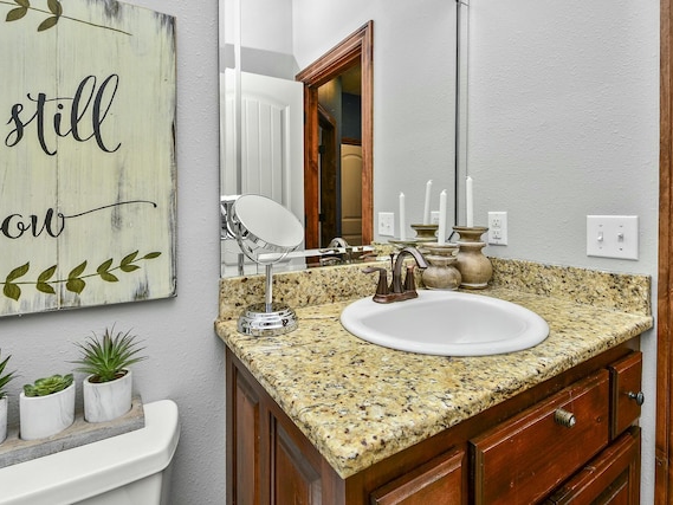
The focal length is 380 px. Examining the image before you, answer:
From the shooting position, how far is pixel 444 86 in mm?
1400

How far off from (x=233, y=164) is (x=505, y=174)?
887 millimetres

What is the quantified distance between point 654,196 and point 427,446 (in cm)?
86

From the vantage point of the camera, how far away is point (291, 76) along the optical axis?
1050 millimetres

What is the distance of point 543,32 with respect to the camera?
3.70ft

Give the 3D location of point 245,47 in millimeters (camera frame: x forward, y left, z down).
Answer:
(940, 225, -506)

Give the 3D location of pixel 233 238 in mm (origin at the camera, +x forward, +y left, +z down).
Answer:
(904, 245, -34)

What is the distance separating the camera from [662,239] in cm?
90

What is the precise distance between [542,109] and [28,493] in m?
1.44

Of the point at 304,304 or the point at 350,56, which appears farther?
the point at 350,56

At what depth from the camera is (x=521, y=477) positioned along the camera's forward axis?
63 cm

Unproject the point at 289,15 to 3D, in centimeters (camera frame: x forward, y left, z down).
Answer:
(103, 13, -64)

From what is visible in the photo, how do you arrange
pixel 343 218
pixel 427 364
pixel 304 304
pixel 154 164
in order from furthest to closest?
pixel 343 218 > pixel 304 304 > pixel 154 164 > pixel 427 364

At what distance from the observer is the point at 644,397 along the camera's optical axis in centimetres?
93

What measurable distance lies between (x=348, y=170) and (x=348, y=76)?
31 cm

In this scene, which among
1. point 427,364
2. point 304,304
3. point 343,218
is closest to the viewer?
point 427,364

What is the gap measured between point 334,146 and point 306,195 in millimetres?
217

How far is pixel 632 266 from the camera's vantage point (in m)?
0.97

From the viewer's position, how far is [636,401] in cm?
88

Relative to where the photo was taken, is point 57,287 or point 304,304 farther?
point 304,304

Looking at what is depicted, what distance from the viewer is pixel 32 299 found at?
0.71 m

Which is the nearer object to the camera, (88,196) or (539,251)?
(88,196)

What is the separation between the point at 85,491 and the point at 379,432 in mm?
476
